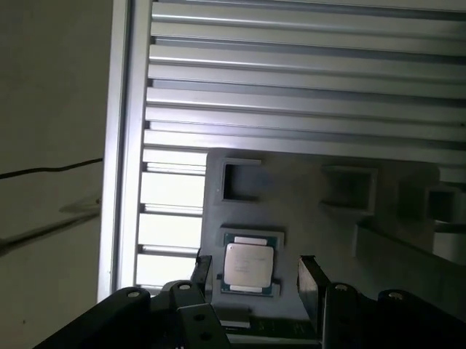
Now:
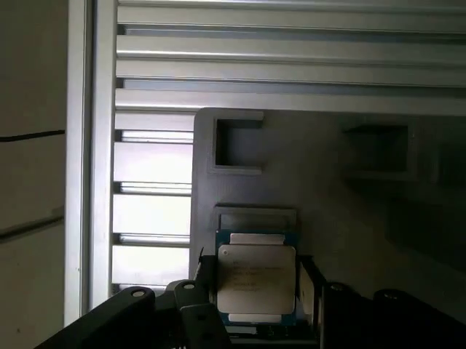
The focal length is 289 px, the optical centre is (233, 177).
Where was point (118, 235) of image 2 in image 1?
[142, 246]
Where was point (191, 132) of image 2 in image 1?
[204, 166]
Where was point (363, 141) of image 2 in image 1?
[338, 178]
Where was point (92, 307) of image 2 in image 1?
hidden
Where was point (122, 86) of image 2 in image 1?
[150, 127]
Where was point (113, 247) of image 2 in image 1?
[138, 255]
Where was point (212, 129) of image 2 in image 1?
[221, 169]
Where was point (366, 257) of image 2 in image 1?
[338, 268]
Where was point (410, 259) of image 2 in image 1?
[372, 271]
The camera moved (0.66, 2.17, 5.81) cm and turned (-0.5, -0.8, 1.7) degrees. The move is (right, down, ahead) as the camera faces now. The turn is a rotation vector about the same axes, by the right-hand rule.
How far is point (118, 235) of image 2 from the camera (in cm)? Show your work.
Same point in image 1: (142, 246)
Lens distortion: small
Corrected for the turn = (142, 246) rotated by (0.5, 0.8, -1.7) degrees = (149, 246)
Shift in x = 149 - 118 = 31 px
Pixels from centre = 149 - 233 = -84 px
Depth = (focal length * move right - pixels from centre * move ahead) / shift = (289 * 0.66 - (-84) * 5.81) / 31 = (190.74 - (-488.04)) / 31 = 678.78 / 31 = 21.9 cm
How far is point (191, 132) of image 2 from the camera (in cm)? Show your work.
Same point in image 1: (204, 166)
Lens distortion: small
Corrected for the turn = (204, 166) rotated by (0.5, 0.8, -1.7) degrees = (208, 164)
Shift in y = 164 - 132 = 32 px
Pixels from centre = 164 - 177 = -13 px
Depth = (focal length * move down - pixels from centre * move ahead) / shift = (289 * 2.17 - (-13) * 5.81) / 32 = (627.13 - (-75.53)) / 32 = 702.66 / 32 = 22.0 cm
